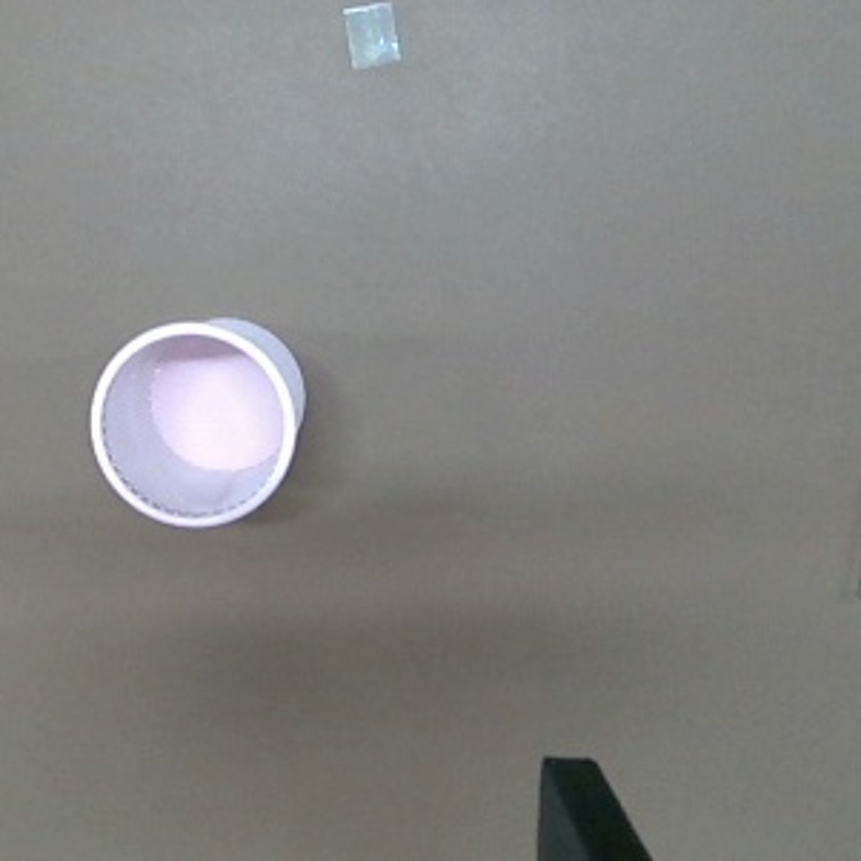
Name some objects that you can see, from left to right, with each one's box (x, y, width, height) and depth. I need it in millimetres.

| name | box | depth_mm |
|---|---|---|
| white cup | [92, 318, 214, 211] | 572 |
| clear tape piece | [343, 3, 57, 66] | 546 |

